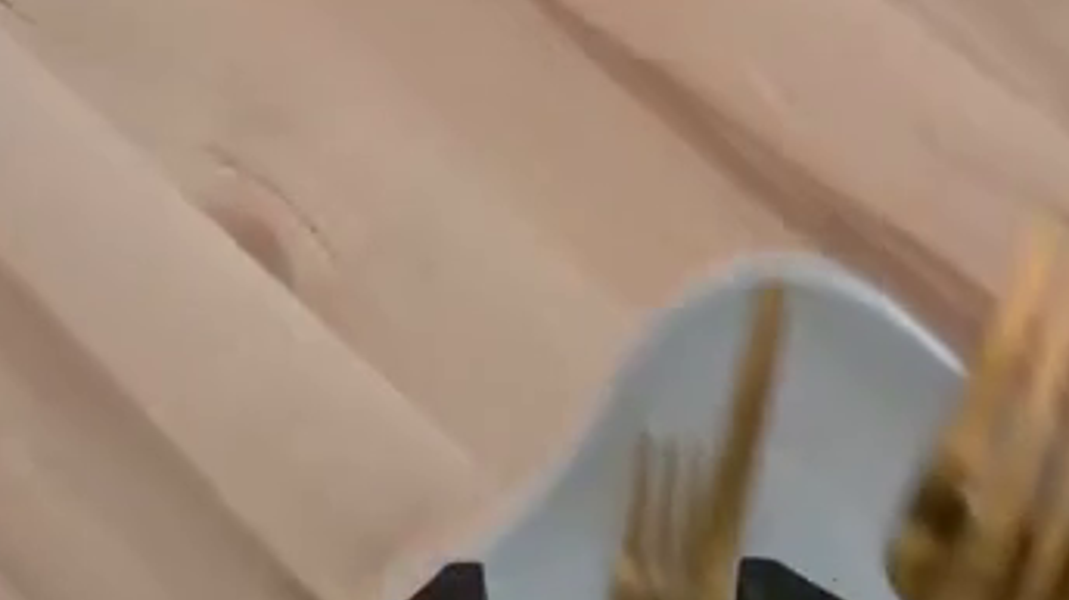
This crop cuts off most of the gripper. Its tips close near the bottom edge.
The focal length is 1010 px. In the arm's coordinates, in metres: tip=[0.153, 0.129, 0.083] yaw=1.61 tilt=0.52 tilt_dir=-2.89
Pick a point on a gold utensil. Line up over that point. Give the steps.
Gold utensil: at (691, 486)
Where the gripper would land: (638, 586)
Gap right in the picture ~ 0.012 m
Gap up in the picture ~ 0.021 m
Picture right, in the arm's axes = (cos(yaw), sin(yaw)) = (cos(1.61), sin(1.61)) = (-0.039, 0.999)
Picture up, in the arm's axes = (-sin(yaw), cos(yaw)) = (-0.999, -0.039)
Move = gap right * picture right + gap up * picture up = 0.012 * (-0.039, 0.999) + 0.021 * (-0.999, -0.039) = (-0.021, 0.011) m
New position = tip + move = (0.153, 0.129) + (-0.021, 0.011) = (0.132, 0.140) m
Length of the move = sqrt((-0.021)**2 + 0.011**2) = 0.024 m
Lined up to begin with (within 0.02 m)? 0.024 >= 0.02, so no
